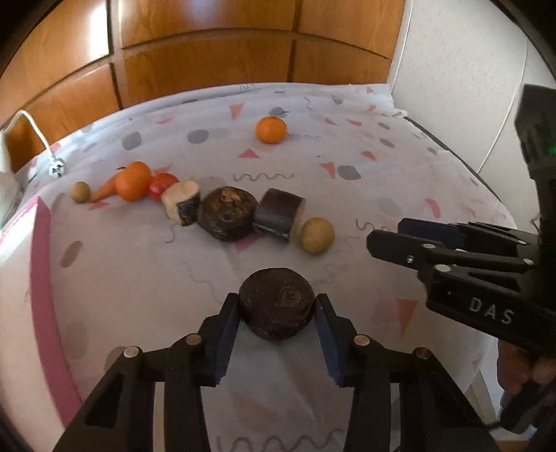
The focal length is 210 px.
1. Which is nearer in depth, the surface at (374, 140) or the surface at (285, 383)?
the surface at (285, 383)
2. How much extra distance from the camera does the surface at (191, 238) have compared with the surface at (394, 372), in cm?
about 9.7 cm
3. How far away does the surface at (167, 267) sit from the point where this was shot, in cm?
about 13.6 cm
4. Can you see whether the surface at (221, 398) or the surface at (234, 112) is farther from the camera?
the surface at (234, 112)
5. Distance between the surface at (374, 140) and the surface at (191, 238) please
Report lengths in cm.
about 32.5 cm
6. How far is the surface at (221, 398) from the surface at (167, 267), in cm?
about 9.4 cm
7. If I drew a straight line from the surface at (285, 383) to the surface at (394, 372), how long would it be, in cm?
about 6.4 cm
